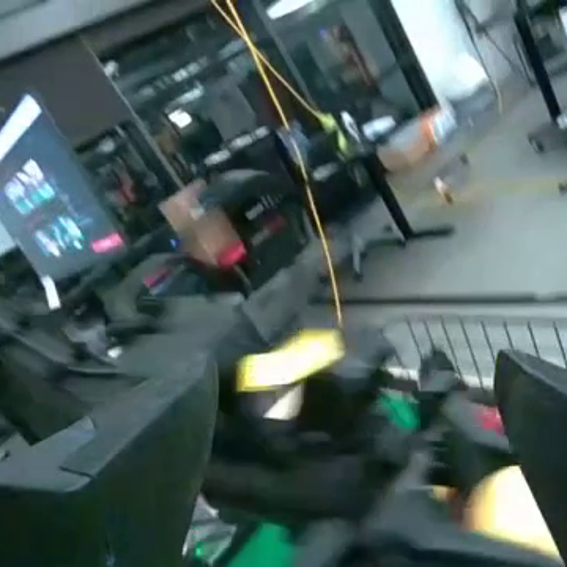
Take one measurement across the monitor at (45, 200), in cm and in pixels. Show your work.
Physical span ≈ 32.1 cm
Endpoints: (0, 130), (88, 266)
Apparent span = √((88 - 0)² + (266 - 130)²) = 162 px
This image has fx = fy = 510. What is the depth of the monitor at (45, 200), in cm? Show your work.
Distance from the camera = focal length × physical span / apparent span = 510 × 32.1 / 162 = 101.1 cm
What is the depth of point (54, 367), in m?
0.399
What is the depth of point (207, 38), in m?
3.982
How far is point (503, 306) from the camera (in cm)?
249.1
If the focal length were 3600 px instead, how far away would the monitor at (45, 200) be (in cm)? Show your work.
Distance from the camera = focal length × physical span / apparent span = 3600 × 32.1 / 162 = 713.3 cm
